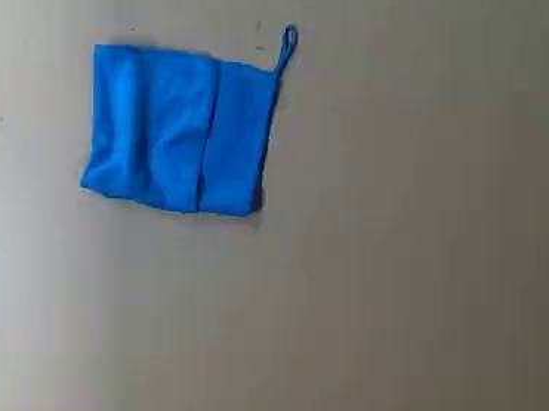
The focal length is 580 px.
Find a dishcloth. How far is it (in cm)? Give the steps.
Location: (184, 129)
Edge pixels: (92, 105), (271, 122)
Apparent size = √((271 - 92)² + (122 - 105)²) = 180 px
Actual size ≈ 17.4 cm
Distance from the camera = focal length · actual size / apparent size = 580 · 17.4 / 180 = 56.1 cm
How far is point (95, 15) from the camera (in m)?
0.543
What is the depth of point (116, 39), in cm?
54.6
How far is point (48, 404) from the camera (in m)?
0.613
